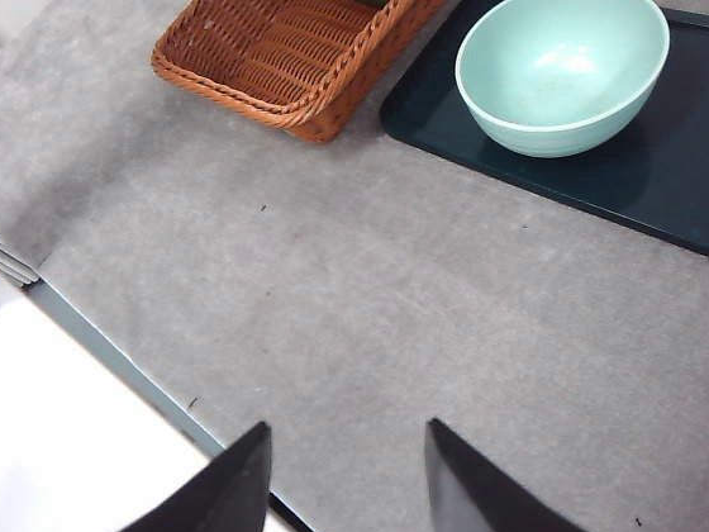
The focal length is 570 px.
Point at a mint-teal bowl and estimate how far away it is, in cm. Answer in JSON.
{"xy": [561, 70], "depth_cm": 39.3}
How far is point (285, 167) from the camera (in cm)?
45.8
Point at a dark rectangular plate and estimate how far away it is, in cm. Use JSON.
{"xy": [677, 177], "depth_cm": 34.1}
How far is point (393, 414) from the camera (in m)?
0.341
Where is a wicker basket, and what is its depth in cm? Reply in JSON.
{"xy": [272, 57], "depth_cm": 51.0}
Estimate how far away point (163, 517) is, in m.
0.083
